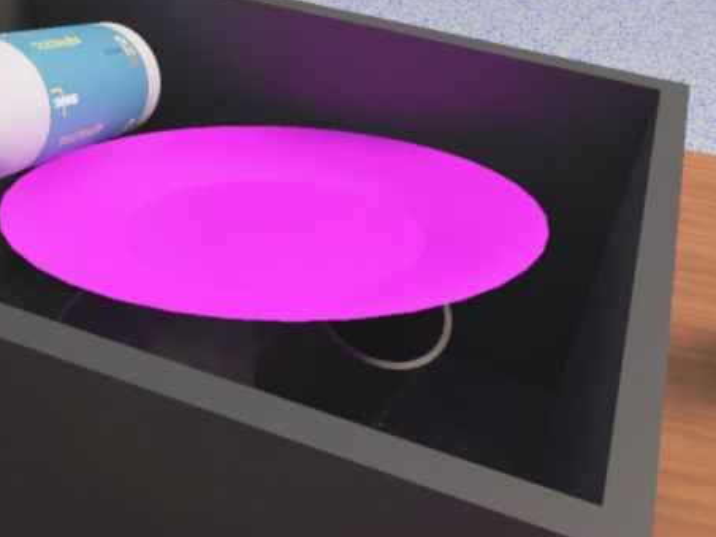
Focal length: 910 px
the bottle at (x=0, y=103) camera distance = 14.6 inches.
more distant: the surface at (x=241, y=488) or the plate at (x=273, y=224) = The plate at (x=273, y=224).
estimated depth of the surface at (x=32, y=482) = 12.6 inches.
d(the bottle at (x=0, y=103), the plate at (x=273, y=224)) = 5.2 inches.
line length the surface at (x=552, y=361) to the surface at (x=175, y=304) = 13.1 inches.
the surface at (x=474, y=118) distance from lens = 19.8 inches.
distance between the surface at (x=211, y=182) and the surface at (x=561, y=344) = 9.6 inches.
